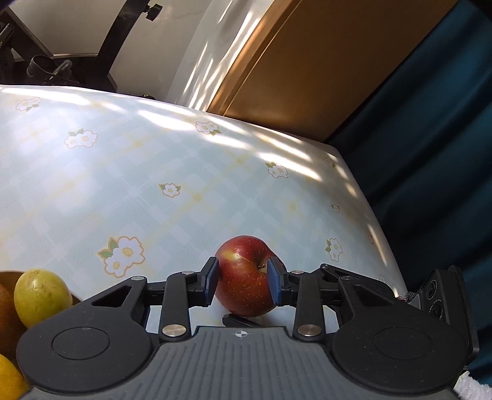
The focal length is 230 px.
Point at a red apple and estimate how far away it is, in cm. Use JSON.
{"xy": [243, 292], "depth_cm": 14.9}
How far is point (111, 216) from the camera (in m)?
0.202
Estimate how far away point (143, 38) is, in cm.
66.5
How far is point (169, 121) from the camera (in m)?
0.316
